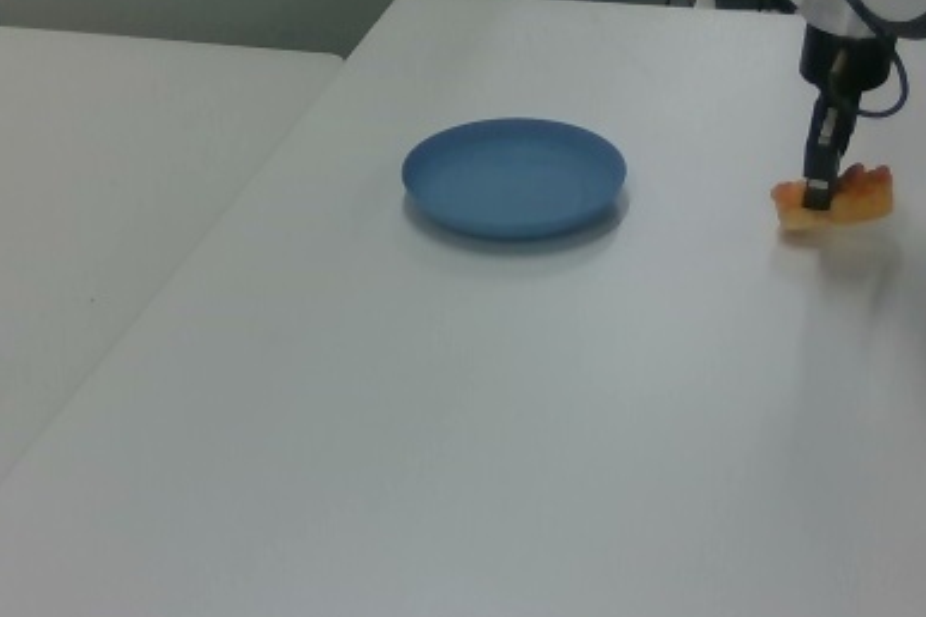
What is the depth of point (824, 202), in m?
1.33
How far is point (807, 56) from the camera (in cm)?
124.9
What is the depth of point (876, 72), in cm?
123.2
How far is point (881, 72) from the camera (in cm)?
123.5
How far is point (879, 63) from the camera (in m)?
1.23
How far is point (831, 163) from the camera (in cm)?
126.5
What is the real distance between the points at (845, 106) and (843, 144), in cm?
4.6
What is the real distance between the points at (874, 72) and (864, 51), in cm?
2.6
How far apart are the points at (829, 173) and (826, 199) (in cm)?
5.5
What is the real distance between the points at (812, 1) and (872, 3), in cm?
14.3
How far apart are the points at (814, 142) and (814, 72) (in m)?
0.06
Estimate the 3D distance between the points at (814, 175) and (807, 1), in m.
0.16
